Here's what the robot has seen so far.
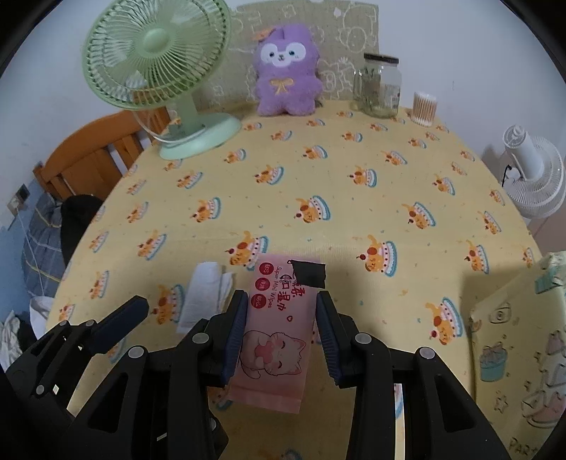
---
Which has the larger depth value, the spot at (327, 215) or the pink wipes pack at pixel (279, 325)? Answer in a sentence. As for the spot at (327, 215) and the pink wipes pack at pixel (279, 325), the farther away is the spot at (327, 215).
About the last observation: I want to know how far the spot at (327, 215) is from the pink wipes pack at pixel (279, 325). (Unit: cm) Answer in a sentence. The distance of the spot at (327, 215) from the pink wipes pack at pixel (279, 325) is about 13.2 cm.
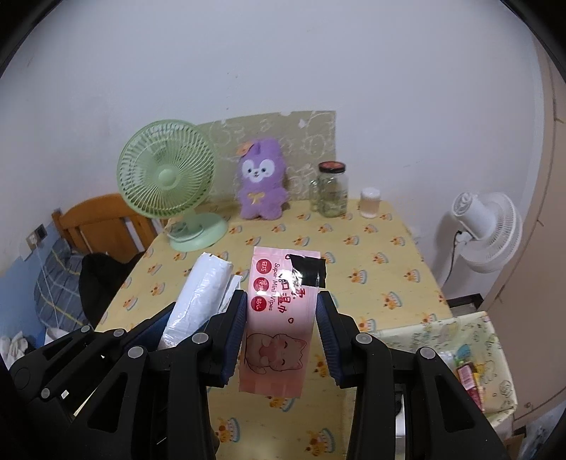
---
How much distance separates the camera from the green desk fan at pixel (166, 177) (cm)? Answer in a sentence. Looking through the camera, the green desk fan at pixel (166, 177) is about 36.6 cm away.
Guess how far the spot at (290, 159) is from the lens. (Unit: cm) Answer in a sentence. From the lens, the spot at (290, 159) is about 61.6 cm away.
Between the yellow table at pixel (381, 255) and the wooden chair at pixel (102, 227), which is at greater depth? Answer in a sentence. Looking at the yellow table at pixel (381, 255) and the wooden chair at pixel (102, 227), the one further back is the wooden chair.
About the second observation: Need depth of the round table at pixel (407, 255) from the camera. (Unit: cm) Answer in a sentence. From the lens, the round table at pixel (407, 255) is about 43.1 cm away.
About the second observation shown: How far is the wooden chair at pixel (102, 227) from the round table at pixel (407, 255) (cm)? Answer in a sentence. A string stretched from the wooden chair at pixel (102, 227) to the round table at pixel (407, 255) would measure 116.5 cm.
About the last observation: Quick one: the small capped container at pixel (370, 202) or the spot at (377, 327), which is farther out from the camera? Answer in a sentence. Between the spot at (377, 327) and the small capped container at pixel (370, 202), the one lying at greater depth is the small capped container at pixel (370, 202).
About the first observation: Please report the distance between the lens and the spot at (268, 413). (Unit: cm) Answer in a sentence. The estimated depth of the spot at (268, 413) from the camera is 11.3 cm.
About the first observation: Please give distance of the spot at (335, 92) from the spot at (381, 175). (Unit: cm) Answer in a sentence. A string stretched from the spot at (335, 92) to the spot at (381, 175) would measure 33.9 cm.
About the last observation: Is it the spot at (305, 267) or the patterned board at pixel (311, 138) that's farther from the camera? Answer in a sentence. For the spot at (305, 267) versus the patterned board at pixel (311, 138), the deeper object is the patterned board at pixel (311, 138).
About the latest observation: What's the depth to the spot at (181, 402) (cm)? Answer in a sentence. In camera coordinates, the spot at (181, 402) has a depth of 4.6 cm.
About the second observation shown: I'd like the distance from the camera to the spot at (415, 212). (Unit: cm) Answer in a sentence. Looking through the camera, the spot at (415, 212) is about 67.4 cm away.
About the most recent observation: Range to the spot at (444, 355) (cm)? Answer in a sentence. The spot at (444, 355) lies at roughly 20.8 cm from the camera.
